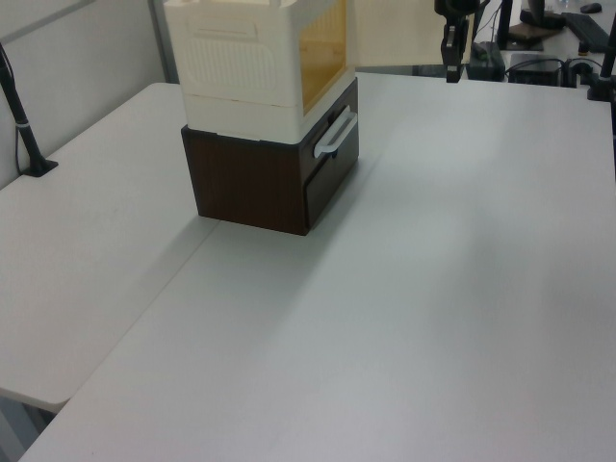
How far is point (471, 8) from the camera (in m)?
0.957
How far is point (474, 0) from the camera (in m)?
0.952
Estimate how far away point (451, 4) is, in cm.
95.3
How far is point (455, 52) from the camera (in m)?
0.981
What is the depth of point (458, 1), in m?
0.947
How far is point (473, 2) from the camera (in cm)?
95.2
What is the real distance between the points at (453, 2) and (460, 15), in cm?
2.5
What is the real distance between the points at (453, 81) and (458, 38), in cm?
9.2
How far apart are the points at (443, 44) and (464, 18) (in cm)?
8.0
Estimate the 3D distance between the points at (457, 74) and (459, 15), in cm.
11.9
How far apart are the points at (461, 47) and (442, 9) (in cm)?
7.9
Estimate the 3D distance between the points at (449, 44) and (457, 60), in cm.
4.4
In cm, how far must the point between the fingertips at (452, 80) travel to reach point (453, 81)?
0.7
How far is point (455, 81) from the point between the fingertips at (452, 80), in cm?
0.9
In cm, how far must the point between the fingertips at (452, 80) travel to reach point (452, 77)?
1.6
